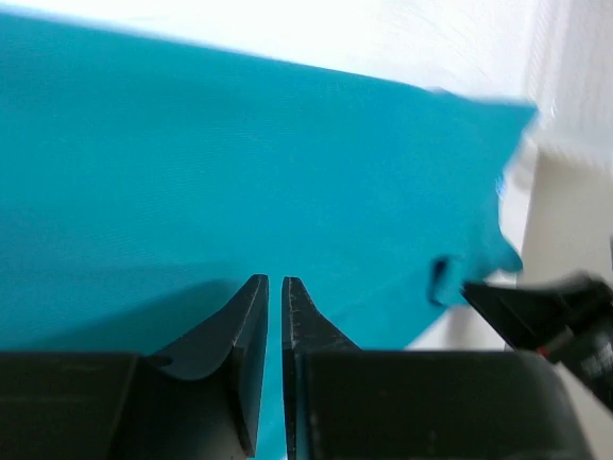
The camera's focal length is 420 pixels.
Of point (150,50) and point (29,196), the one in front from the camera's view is point (29,196).
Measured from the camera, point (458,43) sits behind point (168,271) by 7.3 in.
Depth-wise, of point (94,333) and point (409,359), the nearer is point (409,359).
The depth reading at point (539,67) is 21.0 in.
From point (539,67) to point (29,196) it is 23.4 in.
